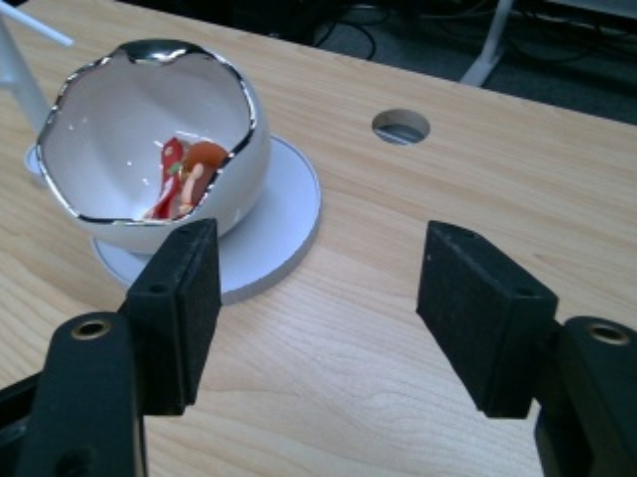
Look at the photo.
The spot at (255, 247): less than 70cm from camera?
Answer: yes
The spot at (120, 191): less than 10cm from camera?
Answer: no
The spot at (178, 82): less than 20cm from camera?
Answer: no
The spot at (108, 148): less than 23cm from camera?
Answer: no
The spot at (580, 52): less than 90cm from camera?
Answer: no
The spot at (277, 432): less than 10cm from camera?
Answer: no
